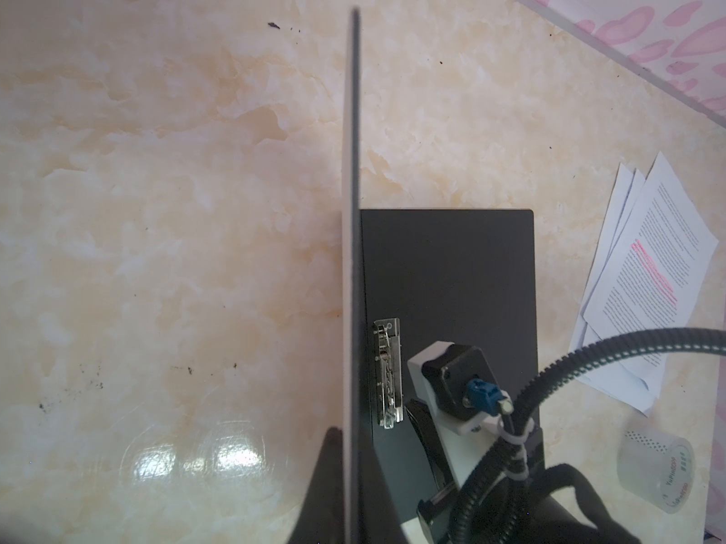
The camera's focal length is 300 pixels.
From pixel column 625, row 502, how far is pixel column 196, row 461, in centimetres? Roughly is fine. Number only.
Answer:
61
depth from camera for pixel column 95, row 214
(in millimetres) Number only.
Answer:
212
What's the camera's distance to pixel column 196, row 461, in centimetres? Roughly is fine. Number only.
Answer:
24
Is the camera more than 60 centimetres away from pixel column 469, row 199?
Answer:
No
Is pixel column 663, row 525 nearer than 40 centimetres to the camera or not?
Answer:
No
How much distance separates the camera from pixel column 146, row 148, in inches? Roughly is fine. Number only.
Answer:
9
